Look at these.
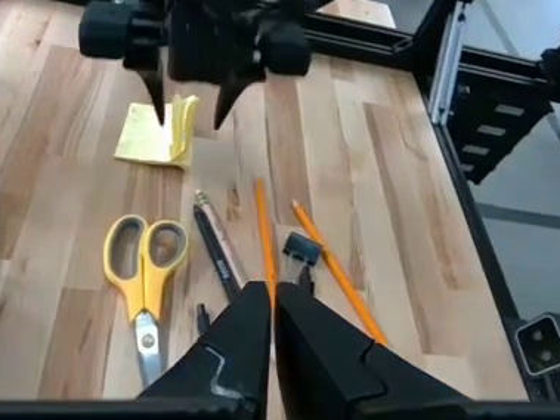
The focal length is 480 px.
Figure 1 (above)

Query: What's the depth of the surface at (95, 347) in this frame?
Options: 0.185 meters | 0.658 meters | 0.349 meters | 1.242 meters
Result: 0.349 meters
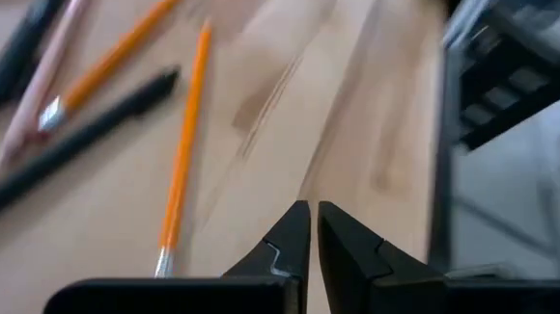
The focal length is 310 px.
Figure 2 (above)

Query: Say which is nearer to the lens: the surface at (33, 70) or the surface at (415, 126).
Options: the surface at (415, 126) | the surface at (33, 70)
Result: the surface at (33, 70)
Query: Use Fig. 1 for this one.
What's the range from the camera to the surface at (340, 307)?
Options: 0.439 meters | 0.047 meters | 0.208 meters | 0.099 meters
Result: 0.439 meters
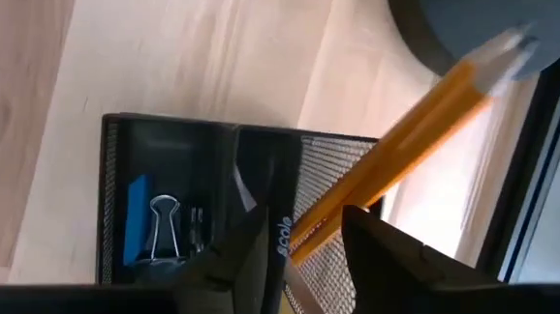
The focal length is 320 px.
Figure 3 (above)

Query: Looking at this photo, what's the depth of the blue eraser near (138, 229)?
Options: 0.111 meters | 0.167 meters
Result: 0.167 meters
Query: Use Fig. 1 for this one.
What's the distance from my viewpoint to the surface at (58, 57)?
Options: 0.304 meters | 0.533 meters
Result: 0.533 meters
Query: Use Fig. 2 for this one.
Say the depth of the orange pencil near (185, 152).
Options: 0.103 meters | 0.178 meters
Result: 0.178 meters
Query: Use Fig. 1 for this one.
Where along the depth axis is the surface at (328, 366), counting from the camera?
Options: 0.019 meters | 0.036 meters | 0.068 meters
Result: 0.068 meters
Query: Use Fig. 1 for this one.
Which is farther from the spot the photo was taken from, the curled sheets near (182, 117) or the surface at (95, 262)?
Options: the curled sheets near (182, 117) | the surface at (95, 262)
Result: the curled sheets near (182, 117)
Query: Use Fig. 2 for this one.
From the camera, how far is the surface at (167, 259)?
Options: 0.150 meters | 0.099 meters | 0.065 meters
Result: 0.150 meters
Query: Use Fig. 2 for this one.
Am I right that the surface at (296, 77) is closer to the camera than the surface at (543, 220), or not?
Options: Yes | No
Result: Yes
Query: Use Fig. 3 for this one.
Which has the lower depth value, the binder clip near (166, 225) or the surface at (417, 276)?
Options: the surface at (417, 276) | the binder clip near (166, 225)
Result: the surface at (417, 276)
